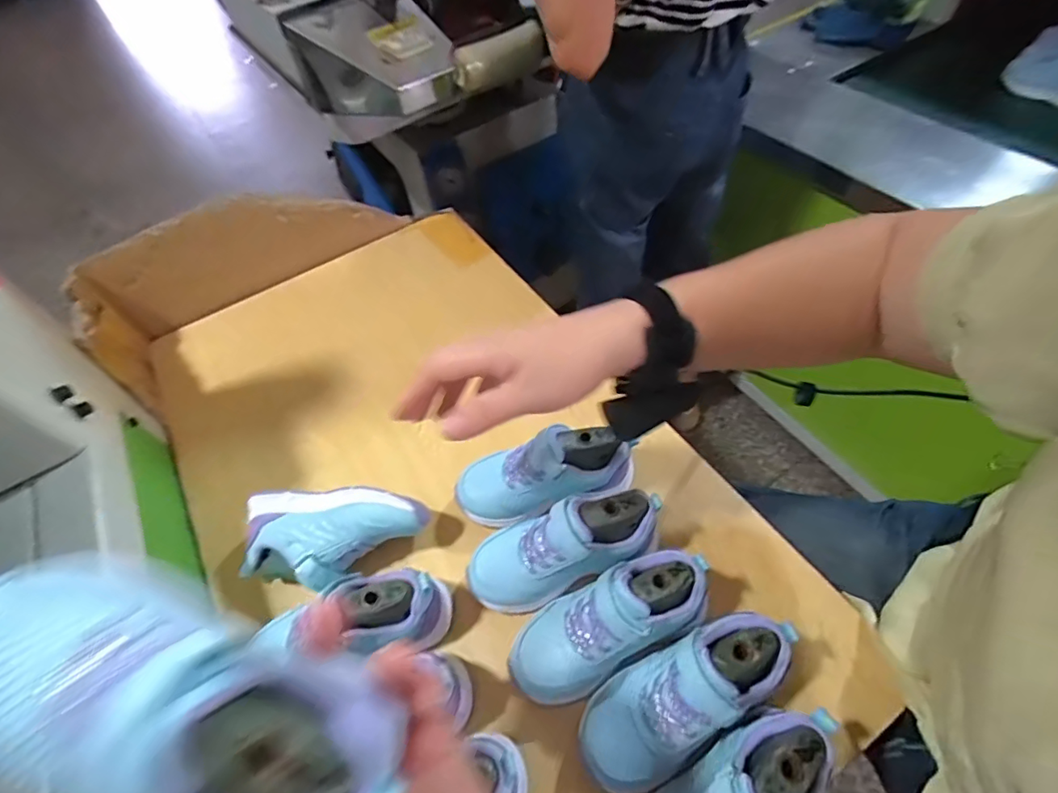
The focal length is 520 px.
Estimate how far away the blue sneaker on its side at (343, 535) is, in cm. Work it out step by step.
Opposite edges: (248, 528), (430, 518)
Real size parallel to the image plane ≈ 16.7 cm
Apparent size = √((430 − 248)² + (528 − 518)²) = 182 px
Distance from the camera = focal length × real size / apparent size = 520 × 16.7 / 182 = 47.7 cm
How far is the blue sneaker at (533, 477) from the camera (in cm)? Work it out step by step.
Opposite edges: (455, 499), (629, 443)
Real size parallel to the image plane ≈ 16.9 cm
Apparent size = √((629 − 455)² + (499 − 443)²) = 183 px
Distance from the camera = focal length × real size / apparent size = 520 × 16.9 / 183 = 48.0 cm
